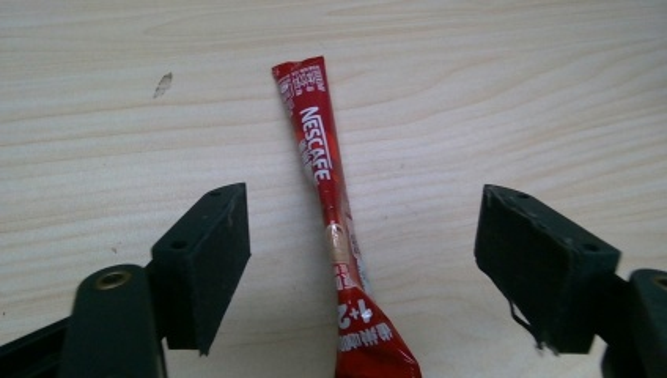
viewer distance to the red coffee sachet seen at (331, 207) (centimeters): 12.3
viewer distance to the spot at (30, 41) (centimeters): 16.9
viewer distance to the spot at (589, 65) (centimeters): 20.0
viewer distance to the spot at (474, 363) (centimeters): 12.1
